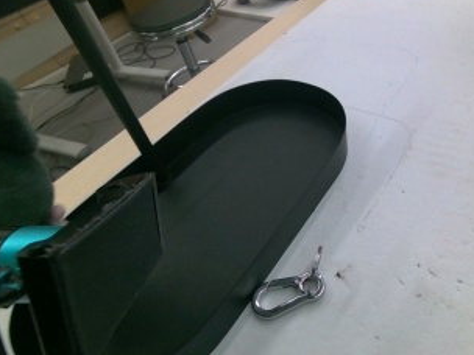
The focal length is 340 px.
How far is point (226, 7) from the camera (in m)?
2.416
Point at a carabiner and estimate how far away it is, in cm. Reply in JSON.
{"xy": [307, 282], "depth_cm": 22.0}
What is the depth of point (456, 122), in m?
0.308
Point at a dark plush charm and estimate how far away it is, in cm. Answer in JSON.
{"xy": [5, 179], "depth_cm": 17.2}
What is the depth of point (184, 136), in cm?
32.9
